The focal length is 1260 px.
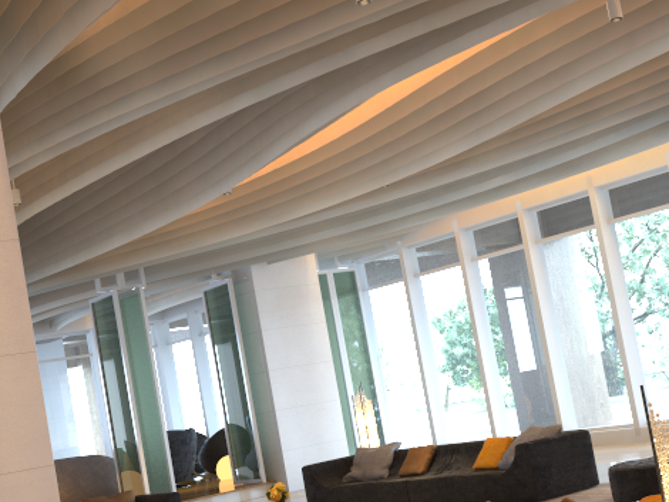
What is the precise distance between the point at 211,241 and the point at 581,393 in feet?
19.0

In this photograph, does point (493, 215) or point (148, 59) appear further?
point (493, 215)

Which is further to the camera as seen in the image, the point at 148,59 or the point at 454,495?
the point at 454,495

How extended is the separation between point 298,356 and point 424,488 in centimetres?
687

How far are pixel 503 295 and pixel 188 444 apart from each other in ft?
21.6

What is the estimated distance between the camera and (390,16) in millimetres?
8105

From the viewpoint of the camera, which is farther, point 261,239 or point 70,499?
point 70,499

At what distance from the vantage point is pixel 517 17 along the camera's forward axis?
8.22 metres

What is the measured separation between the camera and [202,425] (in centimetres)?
2608

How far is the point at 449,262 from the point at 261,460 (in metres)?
4.25

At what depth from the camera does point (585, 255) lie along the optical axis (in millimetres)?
17606

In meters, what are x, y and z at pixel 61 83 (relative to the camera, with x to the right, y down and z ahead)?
(-1.89, -1.16, 8.82)

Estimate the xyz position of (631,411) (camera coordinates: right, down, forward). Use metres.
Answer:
(3.99, 2.17, 16.87)

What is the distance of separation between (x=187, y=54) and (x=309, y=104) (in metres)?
2.10

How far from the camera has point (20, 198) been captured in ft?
37.0

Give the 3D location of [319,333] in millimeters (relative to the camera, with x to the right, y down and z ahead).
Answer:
(-236, 1313, 20003)

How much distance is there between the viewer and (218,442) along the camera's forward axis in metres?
23.1

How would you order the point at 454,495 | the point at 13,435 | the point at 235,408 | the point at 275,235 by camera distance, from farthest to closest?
the point at 235,408 → the point at 275,235 → the point at 454,495 → the point at 13,435

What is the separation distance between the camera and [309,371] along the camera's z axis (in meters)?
19.7

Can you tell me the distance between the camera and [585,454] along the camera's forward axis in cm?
1225

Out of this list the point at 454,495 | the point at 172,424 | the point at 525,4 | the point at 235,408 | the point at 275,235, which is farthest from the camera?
the point at 172,424

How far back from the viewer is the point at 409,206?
1662 centimetres

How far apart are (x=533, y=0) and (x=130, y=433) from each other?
11899mm
